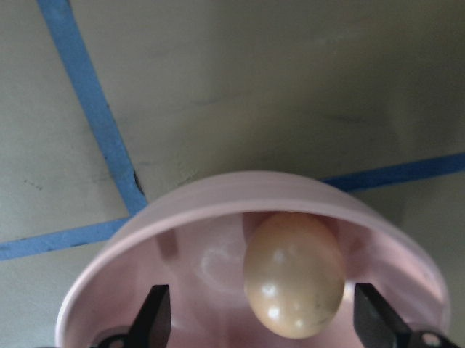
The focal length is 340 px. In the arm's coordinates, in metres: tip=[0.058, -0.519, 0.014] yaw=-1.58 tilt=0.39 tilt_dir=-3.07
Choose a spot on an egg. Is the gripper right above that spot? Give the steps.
Egg: pixel (294, 273)
Where the gripper would land: (260, 295)
Error right in the picture: about 0.010 m
Error up in the picture: about 0.032 m
Picture right, in the arm's axes = (cos(yaw), sin(yaw)) = (cos(-1.58), sin(-1.58)) = (-0.009, -1.000)
Picture up, in the arm's axes = (-sin(yaw), cos(yaw)) = (1.000, -0.009)
Move = error right * picture right + error up * picture up = 0.010 * (-0.009, -1.000) + 0.032 * (1.000, -0.009) = (0.032, -0.010) m
Goal = tip + move = (0.058, -0.519) + (0.032, -0.010) = (0.090, -0.529) m
Distance to move = sqrt(0.032^2 + (-0.010)^2) = 0.034 m
Lined up (within 0.02 m)? 0.034 >= 0.02, so no
